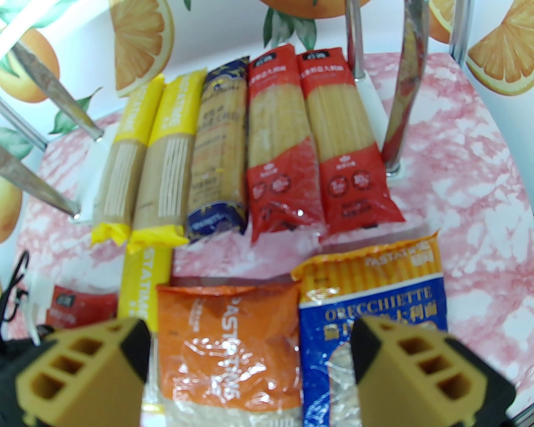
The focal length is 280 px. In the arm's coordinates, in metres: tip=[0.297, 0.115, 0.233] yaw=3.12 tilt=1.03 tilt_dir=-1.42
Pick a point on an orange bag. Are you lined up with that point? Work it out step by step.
Orange bag: pixel (230, 362)
Where the gripper would land if lowered straight down: (305, 343)
Gap right in the image ≈ -0.076 m
Gap up in the image ≈ -0.020 m
Image right, in the arm's axes = (cos(yaw), sin(yaw)) = (cos(3.12), sin(3.12)) = (-1.000, 0.022)
Image up, in the arm's axes = (-sin(yaw), cos(yaw)) = (-0.022, -1.000)
Move = gap right × image right + gap up × image up = -0.076 × (-1.000, 0.022) + (-0.020) × (-0.022, -1.000) = (0.076, 0.018) m
New position = tip + move = (0.297, 0.115) + (0.076, 0.018) = (0.373, 0.133) m
Length of the move = √(0.076² + 0.018²) = 0.078 m
Lined up (within 0.02 m)? 0.078 ≥ 0.02, so no
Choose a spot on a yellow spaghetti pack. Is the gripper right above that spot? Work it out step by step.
Yellow spaghetti pack: pixel (115, 199)
Where the gripper would land if lowered straight down: (305, 343)
Gap right in the image ≈ -0.209 m
Gap up in the image ≈ 0.162 m
Image right, in the arm's axes = (cos(yaw), sin(yaw)) = (cos(3.12), sin(3.12)) = (-1.000, 0.022)
Image up, in the arm's axes = (-sin(yaw), cos(yaw)) = (-0.022, -1.000)
Move = gap right × image right + gap up × image up = -0.209 × (-1.000, 0.022) + 0.162 × (-0.022, -1.000) = (0.205, -0.167) m
New position = tip + move = (0.297, 0.115) + (0.205, -0.167) = (0.502, -0.052) m
Length of the move = √(0.205² + (-0.167)²) = 0.264 m
Lined up (within 0.02 m)? 0.264 ≥ 0.02, so no
